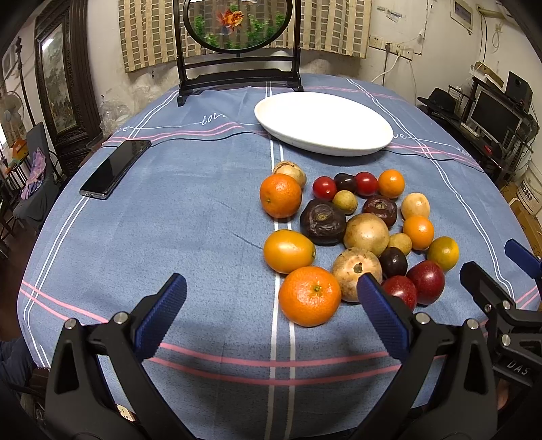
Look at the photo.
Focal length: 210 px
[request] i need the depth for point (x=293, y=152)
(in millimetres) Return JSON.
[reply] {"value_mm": 289}
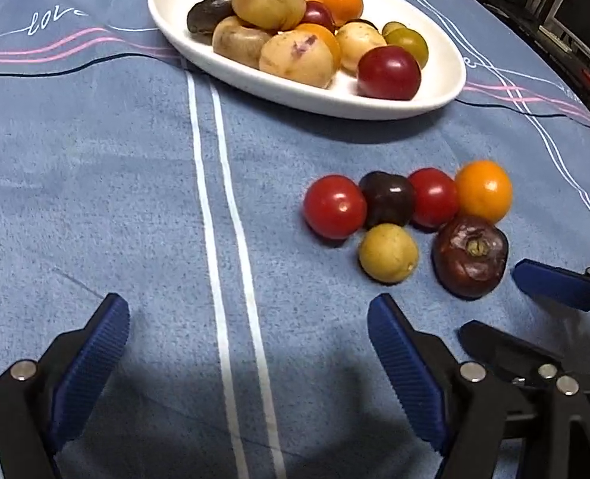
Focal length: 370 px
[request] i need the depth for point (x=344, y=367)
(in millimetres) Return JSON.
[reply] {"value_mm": 138}
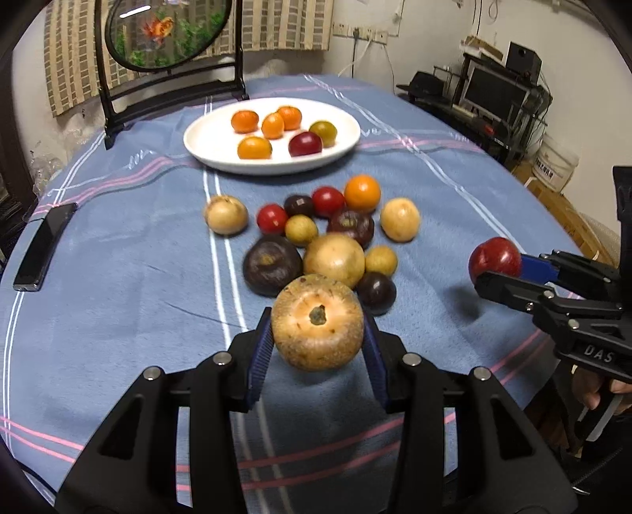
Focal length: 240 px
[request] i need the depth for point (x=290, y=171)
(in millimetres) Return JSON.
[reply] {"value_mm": 256}
